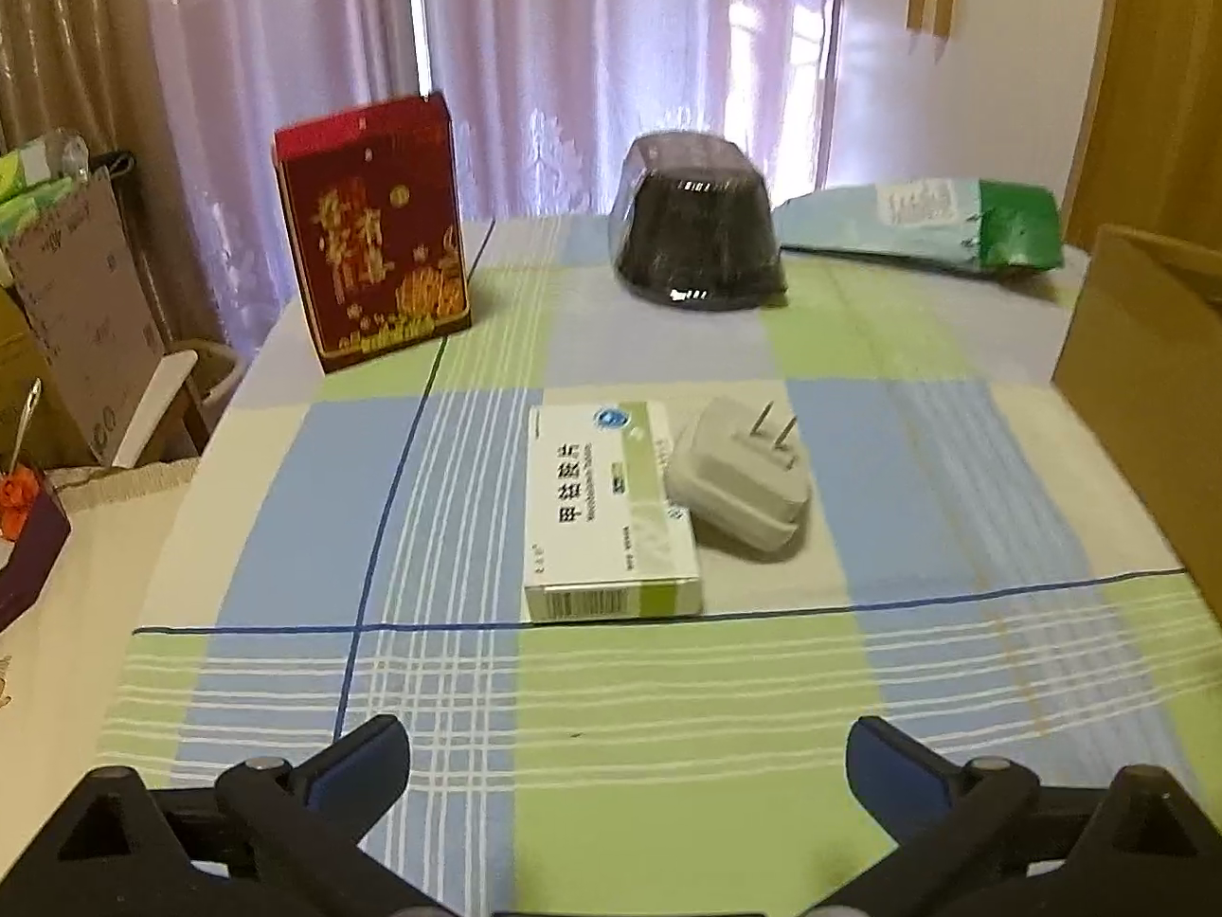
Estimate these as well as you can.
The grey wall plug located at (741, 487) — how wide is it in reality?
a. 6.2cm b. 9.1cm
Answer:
a
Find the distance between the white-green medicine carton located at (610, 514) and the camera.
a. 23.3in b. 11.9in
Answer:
b
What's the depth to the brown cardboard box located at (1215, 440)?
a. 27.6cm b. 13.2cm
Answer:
a
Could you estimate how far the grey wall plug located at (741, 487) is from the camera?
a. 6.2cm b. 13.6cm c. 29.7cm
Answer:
c
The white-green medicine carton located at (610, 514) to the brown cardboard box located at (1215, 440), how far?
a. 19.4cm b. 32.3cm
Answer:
b
